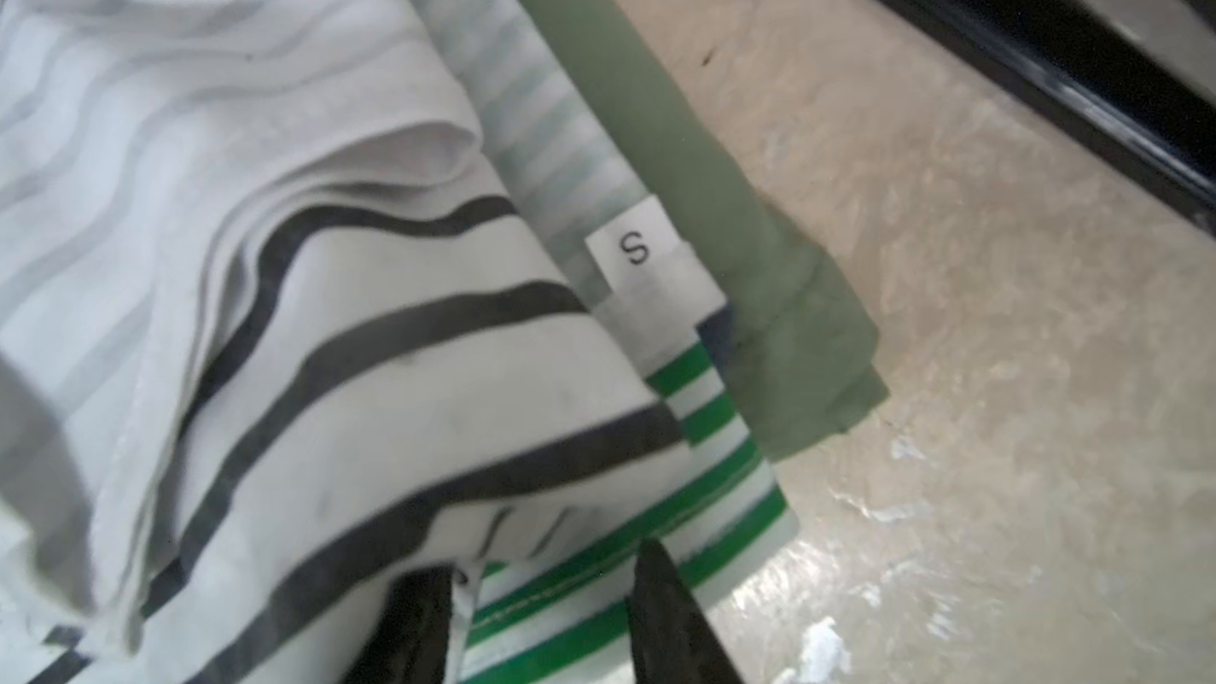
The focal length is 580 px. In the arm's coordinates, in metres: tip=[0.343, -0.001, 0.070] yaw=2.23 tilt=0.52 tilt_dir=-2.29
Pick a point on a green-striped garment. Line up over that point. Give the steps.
Green-striped garment: pixel (718, 408)
Spot straight below the gripper: (553, 560)
Gap right in the picture ≈ 0.030 m
Gap up in the picture ≈ 0.025 m
Picture right, in the arm's axes = (cos(yaw), sin(yaw)) = (cos(2.23), sin(2.23)) = (-0.612, 0.790)
Picture up, in the arm's axes = (-sin(yaw), cos(yaw)) = (-0.790, -0.612)
Move = gap right × picture right + gap up × picture up = 0.030 × (-0.612, 0.790) + 0.025 × (-0.790, -0.612) = (-0.038, 0.008) m
New position = tip + move = (0.343, -0.001) + (-0.038, 0.008) = (0.305, 0.007) m
Distance to move = √((-0.038)² + 0.008²) = 0.039 m
Lined up already (within 0.02 m)? 0.039 ≥ 0.02, so no
